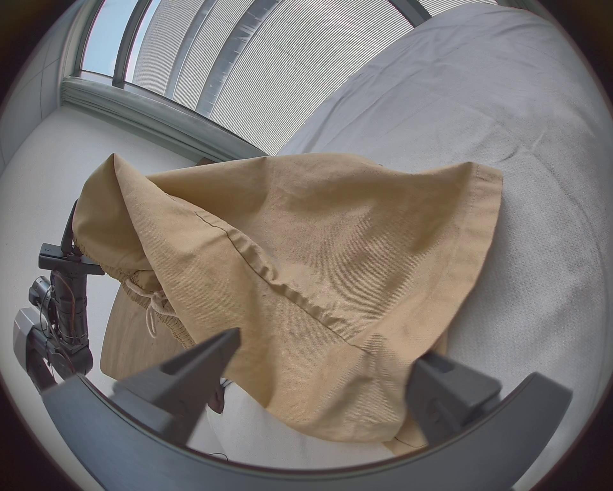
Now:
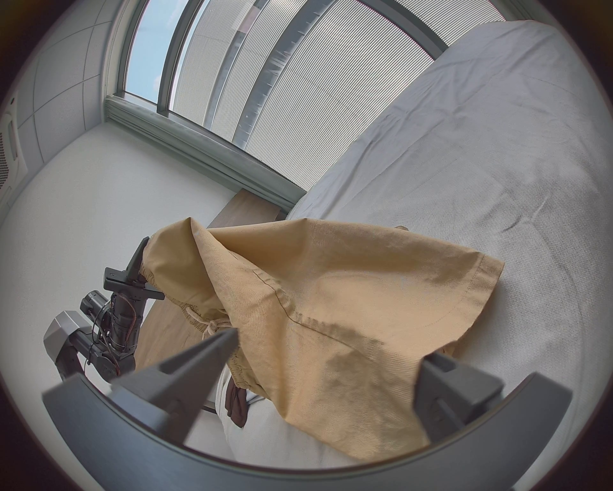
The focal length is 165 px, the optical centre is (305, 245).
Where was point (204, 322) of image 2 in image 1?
[147, 295]
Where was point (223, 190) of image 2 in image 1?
[182, 160]
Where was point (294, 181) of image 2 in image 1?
[260, 147]
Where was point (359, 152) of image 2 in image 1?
[329, 110]
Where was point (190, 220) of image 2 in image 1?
[113, 157]
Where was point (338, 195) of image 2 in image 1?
[305, 152]
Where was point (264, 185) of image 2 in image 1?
[228, 153]
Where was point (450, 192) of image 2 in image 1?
[432, 127]
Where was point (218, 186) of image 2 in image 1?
[178, 157]
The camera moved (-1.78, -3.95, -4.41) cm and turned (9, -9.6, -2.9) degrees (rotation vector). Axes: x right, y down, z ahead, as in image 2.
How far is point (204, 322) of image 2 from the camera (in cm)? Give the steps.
Match in image 1: (147, 295)
Lens distortion: too large to triangulate
Depth by eye ≈ 20.0 cm
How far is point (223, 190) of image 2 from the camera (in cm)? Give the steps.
Match in image 1: (182, 160)
Lens distortion: too large to triangulate
Depth by eye ≈ 133.6 cm
